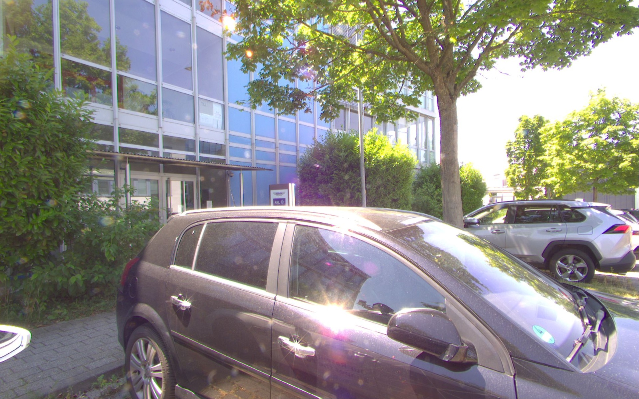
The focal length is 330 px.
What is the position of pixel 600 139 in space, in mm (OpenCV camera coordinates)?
(15943, -3629, 18536)

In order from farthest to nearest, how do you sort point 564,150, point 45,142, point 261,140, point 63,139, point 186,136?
point 564,150 → point 261,140 → point 186,136 → point 63,139 → point 45,142

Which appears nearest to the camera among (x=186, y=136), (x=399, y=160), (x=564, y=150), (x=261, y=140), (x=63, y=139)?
(x=63, y=139)

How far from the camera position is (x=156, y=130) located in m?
9.48

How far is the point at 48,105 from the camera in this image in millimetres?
4217

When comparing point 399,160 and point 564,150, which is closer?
point 399,160

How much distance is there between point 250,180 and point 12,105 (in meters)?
8.65

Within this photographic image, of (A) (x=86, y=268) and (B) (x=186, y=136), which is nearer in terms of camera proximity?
(A) (x=86, y=268)

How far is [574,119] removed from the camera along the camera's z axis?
19.9 meters

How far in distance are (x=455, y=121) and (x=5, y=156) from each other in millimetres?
5922

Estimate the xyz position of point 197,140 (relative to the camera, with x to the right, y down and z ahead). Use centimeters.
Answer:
(-394, -202, 1056)

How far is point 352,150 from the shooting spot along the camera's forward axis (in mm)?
10792

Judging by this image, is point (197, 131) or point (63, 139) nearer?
point (63, 139)

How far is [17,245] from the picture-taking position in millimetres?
4278

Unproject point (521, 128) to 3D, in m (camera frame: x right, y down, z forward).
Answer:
(15.58, -5.72, 25.30)

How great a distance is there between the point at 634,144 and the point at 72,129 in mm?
25371

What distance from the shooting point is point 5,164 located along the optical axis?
3.75 metres

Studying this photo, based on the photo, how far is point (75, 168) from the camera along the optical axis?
4606 millimetres

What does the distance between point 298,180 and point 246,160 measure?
2.11m

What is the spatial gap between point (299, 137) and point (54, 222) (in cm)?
1083

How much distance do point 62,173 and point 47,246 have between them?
103 cm

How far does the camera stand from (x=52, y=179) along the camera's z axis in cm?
422

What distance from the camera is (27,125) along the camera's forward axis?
397 cm
